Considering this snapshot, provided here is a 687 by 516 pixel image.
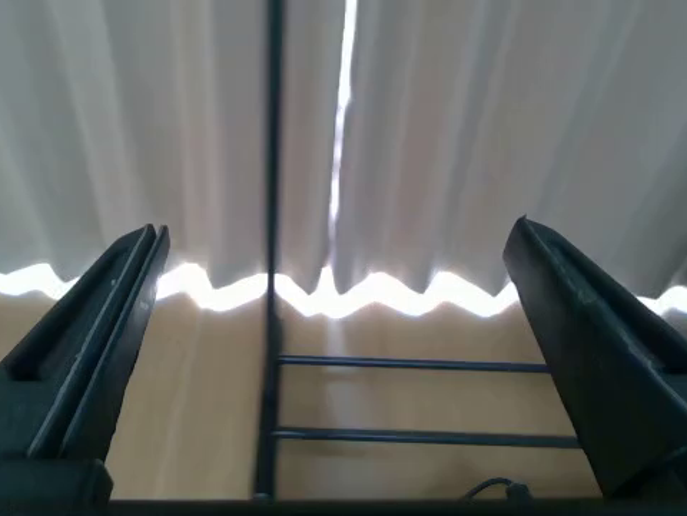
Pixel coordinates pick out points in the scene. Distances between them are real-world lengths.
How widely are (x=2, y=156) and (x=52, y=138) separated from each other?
0.122 m

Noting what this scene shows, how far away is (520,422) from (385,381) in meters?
0.255

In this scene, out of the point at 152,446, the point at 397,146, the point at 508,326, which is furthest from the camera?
the point at 508,326

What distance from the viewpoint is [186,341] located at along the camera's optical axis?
900mm

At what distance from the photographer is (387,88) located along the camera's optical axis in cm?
82.0

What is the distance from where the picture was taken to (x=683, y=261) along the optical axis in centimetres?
110.6

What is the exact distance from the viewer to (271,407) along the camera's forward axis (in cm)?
83.6

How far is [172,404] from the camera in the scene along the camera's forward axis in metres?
0.789

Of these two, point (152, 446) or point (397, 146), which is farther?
point (397, 146)

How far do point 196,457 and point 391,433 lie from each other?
34.2 centimetres

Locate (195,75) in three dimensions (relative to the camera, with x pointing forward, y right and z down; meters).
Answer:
(0.790, -0.260, -0.320)

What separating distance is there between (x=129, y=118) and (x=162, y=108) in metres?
0.068

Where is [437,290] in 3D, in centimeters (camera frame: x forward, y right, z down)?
(108.3, 20.9, 7.2)

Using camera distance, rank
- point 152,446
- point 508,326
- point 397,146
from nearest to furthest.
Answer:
point 152,446, point 397,146, point 508,326

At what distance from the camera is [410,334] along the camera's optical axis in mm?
1036

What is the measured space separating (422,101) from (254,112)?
11.91 inches

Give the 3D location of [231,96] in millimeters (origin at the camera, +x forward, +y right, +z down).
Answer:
(804, -199, -285)

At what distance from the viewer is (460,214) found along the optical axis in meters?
0.990

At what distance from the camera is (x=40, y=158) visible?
2.825 feet

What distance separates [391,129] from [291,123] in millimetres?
185

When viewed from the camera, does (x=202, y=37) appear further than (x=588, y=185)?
No

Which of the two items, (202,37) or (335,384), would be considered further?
(335,384)

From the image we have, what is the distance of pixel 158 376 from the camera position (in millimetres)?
834
